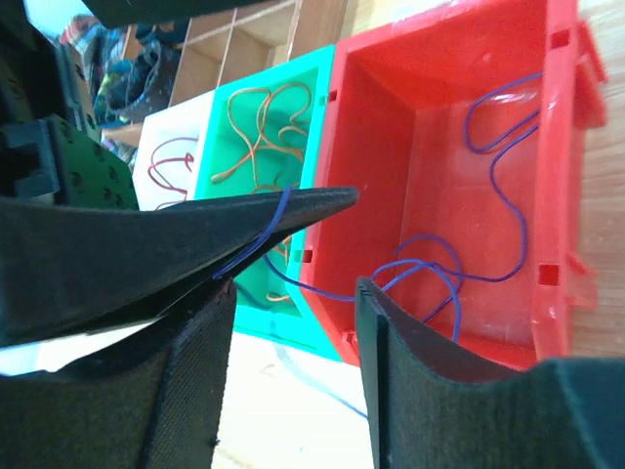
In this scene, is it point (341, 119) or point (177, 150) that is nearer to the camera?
point (341, 119)

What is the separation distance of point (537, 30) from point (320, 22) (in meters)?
0.194

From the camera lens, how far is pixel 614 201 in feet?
0.651

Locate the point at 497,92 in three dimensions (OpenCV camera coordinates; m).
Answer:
(0.108, -0.083, 0.242)

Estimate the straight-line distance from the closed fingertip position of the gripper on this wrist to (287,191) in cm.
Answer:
3.9

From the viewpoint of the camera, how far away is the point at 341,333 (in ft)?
0.754

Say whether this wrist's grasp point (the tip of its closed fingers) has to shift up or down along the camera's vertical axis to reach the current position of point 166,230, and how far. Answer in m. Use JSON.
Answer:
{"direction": "up", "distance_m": 0.020}

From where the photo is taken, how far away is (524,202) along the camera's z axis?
22.5cm

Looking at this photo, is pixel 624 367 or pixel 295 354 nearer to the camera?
pixel 624 367

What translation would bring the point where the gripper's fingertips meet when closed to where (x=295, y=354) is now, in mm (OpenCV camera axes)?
(-7, 72, 170)

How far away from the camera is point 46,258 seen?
69mm

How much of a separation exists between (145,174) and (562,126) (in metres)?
0.356

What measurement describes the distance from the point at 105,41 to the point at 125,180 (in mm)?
628

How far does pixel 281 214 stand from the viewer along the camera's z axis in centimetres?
12.3

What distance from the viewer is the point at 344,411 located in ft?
0.915

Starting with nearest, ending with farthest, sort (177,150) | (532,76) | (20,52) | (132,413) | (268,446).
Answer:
(132,413), (20,52), (532,76), (268,446), (177,150)

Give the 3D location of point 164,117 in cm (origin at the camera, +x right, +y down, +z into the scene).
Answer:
(-13.4, -10.6, 38.0)

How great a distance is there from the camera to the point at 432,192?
0.866 feet

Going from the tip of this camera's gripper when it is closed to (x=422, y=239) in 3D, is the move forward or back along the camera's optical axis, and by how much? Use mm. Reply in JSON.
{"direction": "forward", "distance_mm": 112}

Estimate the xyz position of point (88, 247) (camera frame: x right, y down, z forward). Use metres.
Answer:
(-0.042, 0.002, 0.078)

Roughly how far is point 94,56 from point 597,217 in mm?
708

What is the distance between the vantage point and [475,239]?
239mm

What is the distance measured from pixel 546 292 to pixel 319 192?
0.084 m

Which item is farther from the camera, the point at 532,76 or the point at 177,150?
the point at 177,150

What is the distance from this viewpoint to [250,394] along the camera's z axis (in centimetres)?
34.4

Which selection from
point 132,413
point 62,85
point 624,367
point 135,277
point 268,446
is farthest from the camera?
point 268,446

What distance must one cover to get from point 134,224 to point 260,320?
8.35 inches
